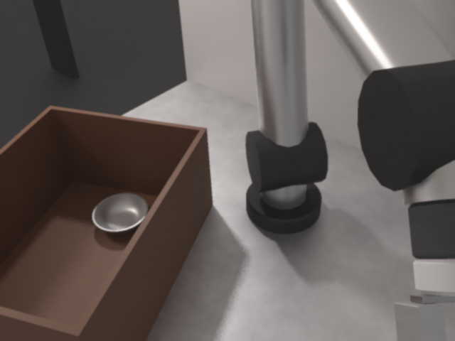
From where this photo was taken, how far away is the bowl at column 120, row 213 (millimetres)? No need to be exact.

887 millimetres

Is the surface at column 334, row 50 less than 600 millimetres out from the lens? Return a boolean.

false

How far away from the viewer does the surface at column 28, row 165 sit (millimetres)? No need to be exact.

833 millimetres

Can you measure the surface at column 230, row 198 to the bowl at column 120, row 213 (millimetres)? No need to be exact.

204 millimetres

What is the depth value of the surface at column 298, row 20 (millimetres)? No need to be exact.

701 millimetres

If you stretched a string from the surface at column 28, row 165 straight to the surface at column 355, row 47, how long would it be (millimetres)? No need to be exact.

604 millimetres

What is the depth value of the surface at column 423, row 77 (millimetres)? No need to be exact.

376 millimetres

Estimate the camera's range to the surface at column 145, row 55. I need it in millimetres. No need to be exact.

2944 millimetres

